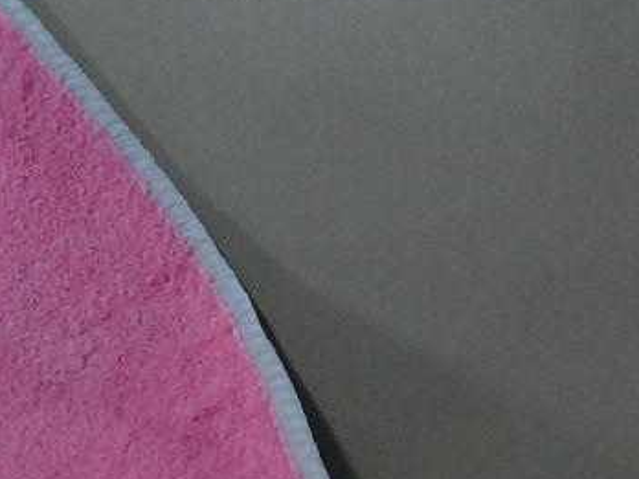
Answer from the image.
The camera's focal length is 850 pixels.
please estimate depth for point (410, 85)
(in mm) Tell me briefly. The distance between the lens and point (410, 85) is 217 millimeters.
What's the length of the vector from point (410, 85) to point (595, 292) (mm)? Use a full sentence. The vector from point (410, 85) to point (595, 292) has a length of 69 millimeters.
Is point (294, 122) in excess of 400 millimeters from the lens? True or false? false
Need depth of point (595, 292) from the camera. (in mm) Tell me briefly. The camera's distance to point (595, 292) comes out to 205 millimeters.
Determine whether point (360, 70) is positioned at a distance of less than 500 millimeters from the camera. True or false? true
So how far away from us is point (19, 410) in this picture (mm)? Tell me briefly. The range from the camera to point (19, 410) is 239 millimeters.
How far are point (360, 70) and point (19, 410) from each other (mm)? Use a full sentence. Measured in 3D, the distance from point (360, 70) to point (19, 410) is 133 millimeters.
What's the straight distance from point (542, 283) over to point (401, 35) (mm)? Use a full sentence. Taking depth into account, point (542, 283) and point (401, 35) are 72 millimeters apart.
